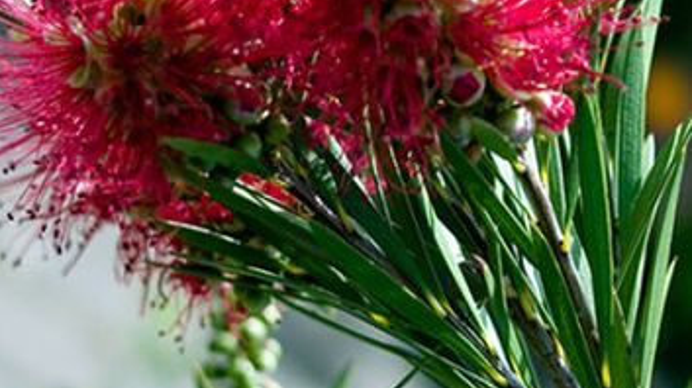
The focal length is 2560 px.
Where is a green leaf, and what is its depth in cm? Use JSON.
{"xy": [594, 210], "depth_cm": 40.4}
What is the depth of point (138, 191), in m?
0.41
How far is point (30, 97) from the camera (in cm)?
42.9
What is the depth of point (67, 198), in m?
0.43
